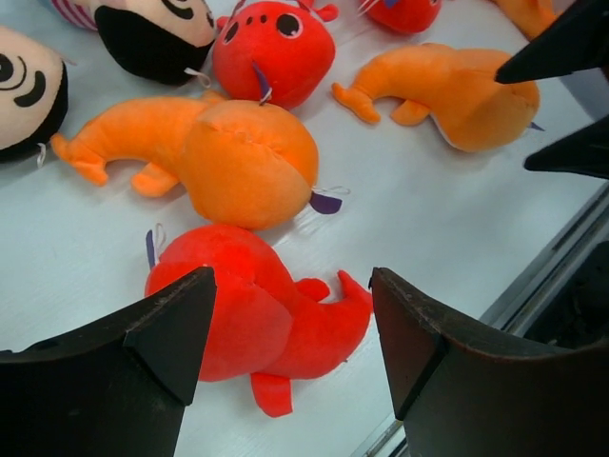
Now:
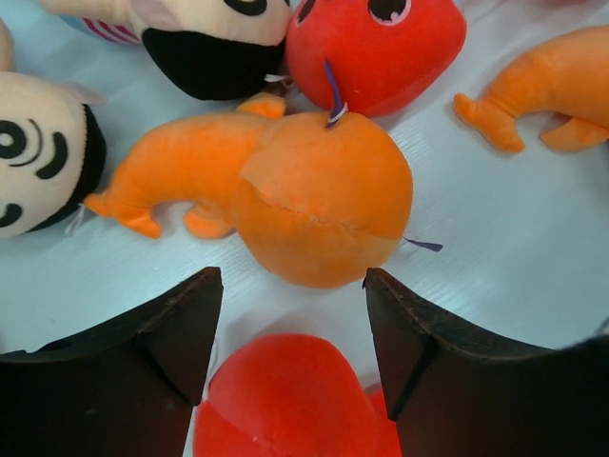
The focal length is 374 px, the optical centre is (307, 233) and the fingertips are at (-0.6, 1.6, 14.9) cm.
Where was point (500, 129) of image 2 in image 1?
[363, 105]
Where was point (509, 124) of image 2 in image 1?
[368, 102]
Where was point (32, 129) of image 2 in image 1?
[19, 64]
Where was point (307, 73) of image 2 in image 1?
[237, 74]
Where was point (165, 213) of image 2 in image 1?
[115, 174]
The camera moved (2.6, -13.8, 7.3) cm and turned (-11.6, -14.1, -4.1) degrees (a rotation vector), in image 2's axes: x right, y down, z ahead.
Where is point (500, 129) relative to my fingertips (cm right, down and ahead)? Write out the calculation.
Match in image 1: (363, 105)
Lens distortion: small
Without the rotation = (363, 105) rotated by (11.6, 14.1, 4.1) degrees = (489, 7)
Disparity in y = 7 - 129 = -122 px
Pixels from centre = 7 - 233 = -226 px
Depth = (focal length * move down - pixels from centre * move ahead) / disparity = (374 * (-13.8) - (-226) * 7.3) / (-122) = (-5161.2 - (-1649.8)) / (-122) = -3511.4 / (-122) = 28.8 cm
Right of the camera ~ 15.0 cm
Down from the camera ~ -8.1 cm
Offset = (right, down, depth) - fingertips = (15.0, -8.1, 28.8) - (-0.6, 1.6, 14.9) = (15.6, -9.7, 13.9) cm
Between the fingers? no
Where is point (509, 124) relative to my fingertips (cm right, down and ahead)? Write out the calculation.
Match in image 1: (368, 102)
Lens distortion: small
Without the rotation = (368, 102) rotated by (11.6, 14.1, 4.1) degrees = (495, 2)
Disparity in y = 2 - 124 = -122 px
Pixels from centre = 2 - 233 = -231 px
Depth = (focal length * move down - pixels from centre * move ahead) / disparity = (374 * (-13.8) - (-231) * 7.3) / (-122) = (-5161.2 - (-1686.3)) / (-122) = -3474.9 / (-122) = 28.5 cm
Right of the camera ~ 15.7 cm
Down from the camera ~ -8.4 cm
Offset = (right, down, depth) - fingertips = (15.7, -8.4, 28.5) - (-0.6, 1.6, 14.9) = (16.3, -10.0, 13.6) cm
Between the fingers? no
